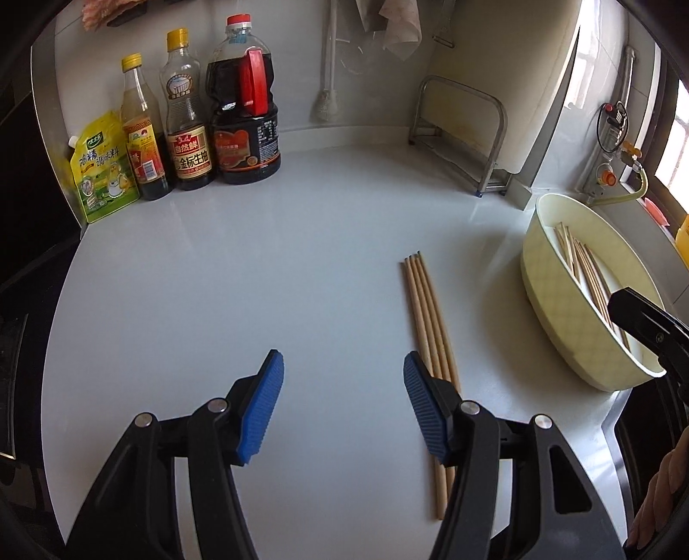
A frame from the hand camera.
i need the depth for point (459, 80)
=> 12.5 inches
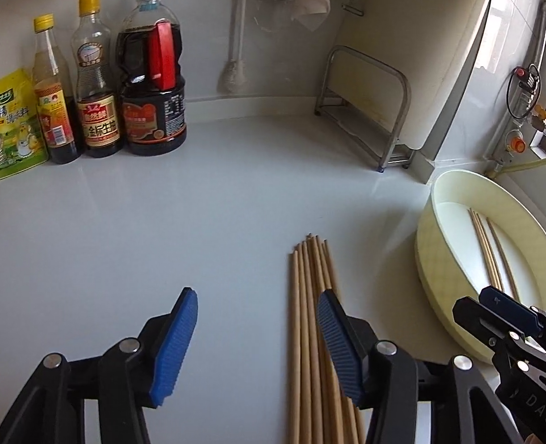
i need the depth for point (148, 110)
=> 12.9 inches
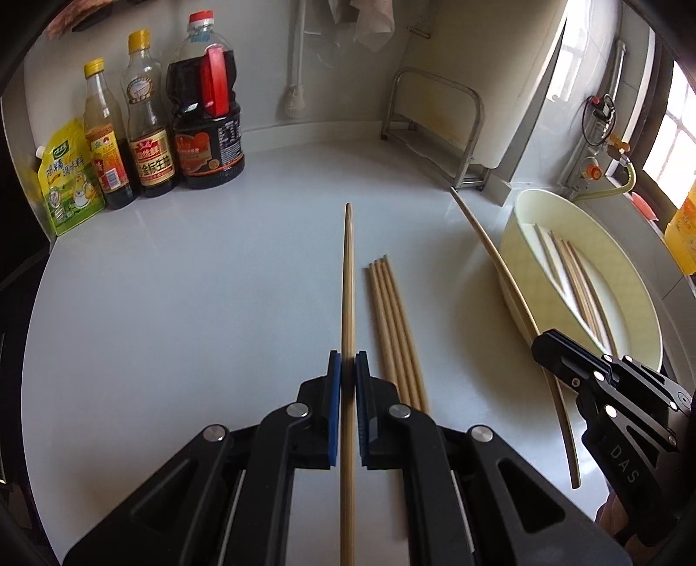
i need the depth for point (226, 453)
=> 2.4 inches
